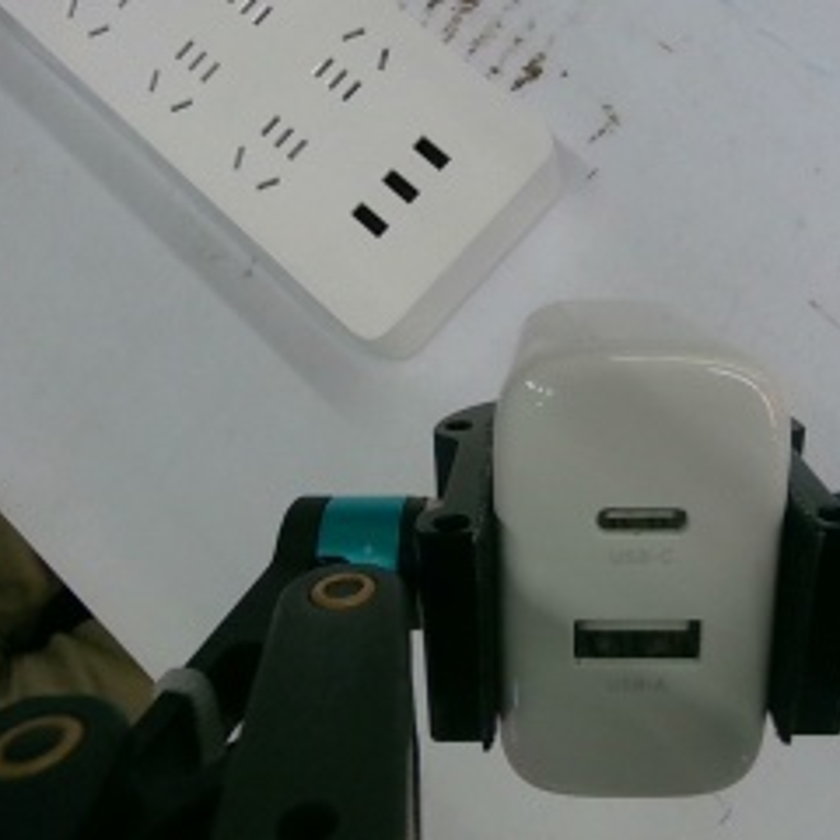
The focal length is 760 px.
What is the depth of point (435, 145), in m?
0.232
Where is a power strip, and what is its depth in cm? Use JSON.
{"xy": [376, 166], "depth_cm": 23.3}
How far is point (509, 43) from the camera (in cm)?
26.5
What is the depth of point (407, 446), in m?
0.251
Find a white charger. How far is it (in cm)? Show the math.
Position in the image: (642, 421)
Endpoints: (500, 543), (776, 556)
Size in the image = √((776 − 500)² + (556 − 543)²) = 276 px
Real size ≈ 3.1 cm
Depth = focal length × real size ÷ size in the image = 760 × 3.1 ÷ 276 = 8.5 cm
